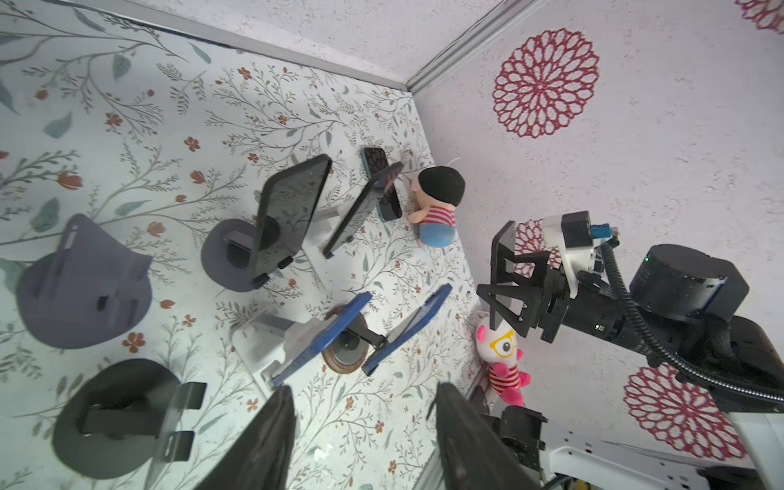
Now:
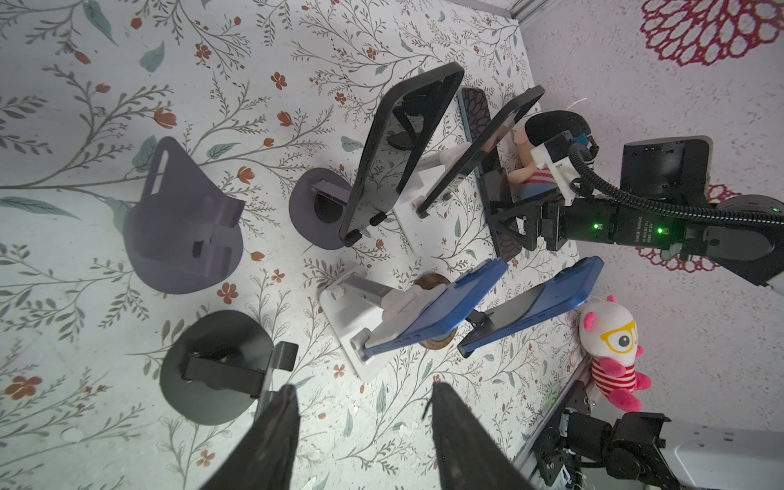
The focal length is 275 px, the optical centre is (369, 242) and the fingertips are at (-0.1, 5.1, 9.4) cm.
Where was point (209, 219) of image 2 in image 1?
[115, 275]
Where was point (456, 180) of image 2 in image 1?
[349, 227]
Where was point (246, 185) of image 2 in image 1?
[156, 238]
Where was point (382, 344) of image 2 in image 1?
[282, 373]
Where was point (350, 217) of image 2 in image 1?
[255, 264]
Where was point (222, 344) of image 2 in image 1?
[127, 393]
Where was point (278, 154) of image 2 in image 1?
[190, 208]
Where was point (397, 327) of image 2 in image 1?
[293, 356]
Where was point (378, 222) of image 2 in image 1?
[286, 265]
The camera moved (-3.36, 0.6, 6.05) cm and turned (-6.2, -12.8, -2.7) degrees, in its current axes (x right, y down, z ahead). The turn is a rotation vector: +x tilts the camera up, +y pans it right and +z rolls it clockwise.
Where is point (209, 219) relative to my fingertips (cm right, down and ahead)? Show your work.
Match in image 1: (115, 275)
Lens distortion: small, but non-square pixels can throw off triangulation
Estimated depth: about 19.3 cm
Right of the camera = (x - centre x) * depth / focal length = (209 - 369) * 19.3 / 275 = -11.2 cm
Down from the camera = (y - centre y) * depth / focal length = (219 - 242) * 19.3 / 275 = -1.6 cm
Offset = (right, down, depth) - fingertips = (-11.2, -1.6, 19.3) - (-0.1, 5.1, 9.4) = (-11.1, -6.7, 9.9) cm
Between the fingers? no
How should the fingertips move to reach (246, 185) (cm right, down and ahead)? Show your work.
Match in image 1: (156, 238)
Lens distortion: small, but non-square pixels can throw off triangulation
Estimated depth: about 26.5 cm
Right of the camera: about -11.8 cm
Down from the camera: about -5.2 cm
Offset = (right, down, depth) - fingertips = (-11.8, -5.2, 26.5) - (-0.1, 5.1, 9.4) = (-11.7, -10.3, 17.1) cm
Between the fingers? no
